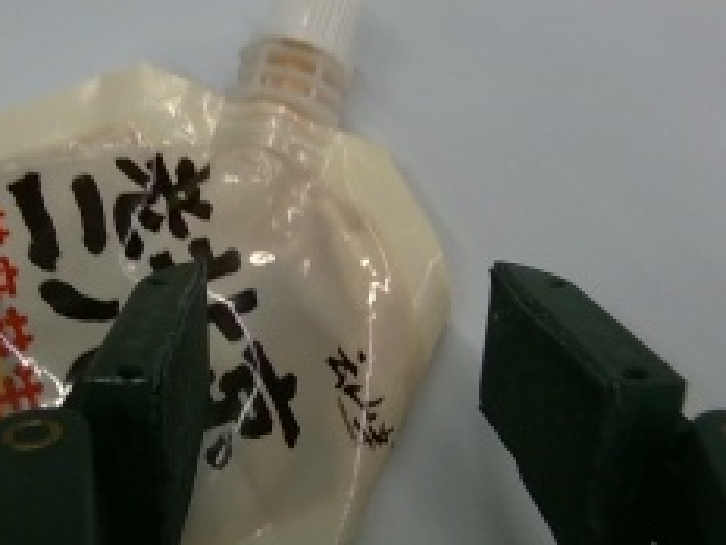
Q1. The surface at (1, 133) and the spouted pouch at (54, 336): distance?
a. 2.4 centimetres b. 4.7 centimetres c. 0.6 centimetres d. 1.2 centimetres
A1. b. 4.7 centimetres

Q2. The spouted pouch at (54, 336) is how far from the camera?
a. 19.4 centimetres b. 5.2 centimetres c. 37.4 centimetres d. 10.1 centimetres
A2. d. 10.1 centimetres

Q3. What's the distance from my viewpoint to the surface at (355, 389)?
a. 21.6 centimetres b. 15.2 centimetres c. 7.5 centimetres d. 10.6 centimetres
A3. d. 10.6 centimetres

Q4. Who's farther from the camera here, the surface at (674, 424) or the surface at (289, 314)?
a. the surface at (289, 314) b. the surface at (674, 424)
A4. a. the surface at (289, 314)

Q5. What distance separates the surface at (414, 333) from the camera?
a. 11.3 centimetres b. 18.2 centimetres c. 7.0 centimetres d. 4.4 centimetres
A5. a. 11.3 centimetres

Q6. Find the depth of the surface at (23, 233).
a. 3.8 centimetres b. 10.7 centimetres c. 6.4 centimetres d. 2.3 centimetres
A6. b. 10.7 centimetres

